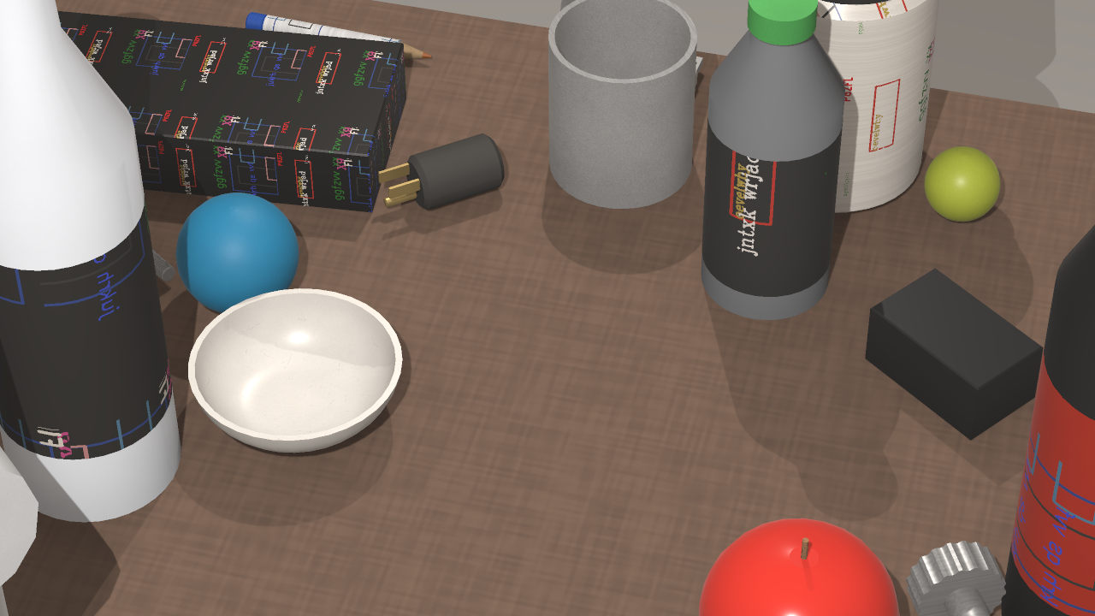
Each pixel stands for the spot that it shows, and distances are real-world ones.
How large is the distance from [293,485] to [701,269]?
0.226 m

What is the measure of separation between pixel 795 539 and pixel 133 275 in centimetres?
28.8

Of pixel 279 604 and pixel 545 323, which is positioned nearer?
pixel 279 604

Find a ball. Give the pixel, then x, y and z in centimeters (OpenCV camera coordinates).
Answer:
[961, 184], at (19.6, -5.9, 130.3)

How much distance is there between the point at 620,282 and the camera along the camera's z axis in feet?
4.264

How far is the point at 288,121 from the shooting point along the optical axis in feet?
4.357

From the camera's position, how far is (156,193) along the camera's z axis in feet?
4.419

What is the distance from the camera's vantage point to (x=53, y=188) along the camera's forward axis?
3.490 feet

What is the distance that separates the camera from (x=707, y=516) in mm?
1194

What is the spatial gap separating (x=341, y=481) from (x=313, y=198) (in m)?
0.181

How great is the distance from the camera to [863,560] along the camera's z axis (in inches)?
42.76

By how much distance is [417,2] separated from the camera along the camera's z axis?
2.547 m

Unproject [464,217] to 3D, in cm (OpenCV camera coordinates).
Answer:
(-4.0, -4.4, 133.3)

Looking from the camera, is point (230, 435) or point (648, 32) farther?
point (648, 32)

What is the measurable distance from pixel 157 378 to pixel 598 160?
0.860 feet

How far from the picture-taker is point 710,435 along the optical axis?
122.8 cm

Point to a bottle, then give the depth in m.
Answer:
(772, 166), 1.215 m

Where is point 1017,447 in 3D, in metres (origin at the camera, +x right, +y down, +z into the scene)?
(0.209, 0.062, 1.222)

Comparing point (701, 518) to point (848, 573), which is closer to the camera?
point (848, 573)
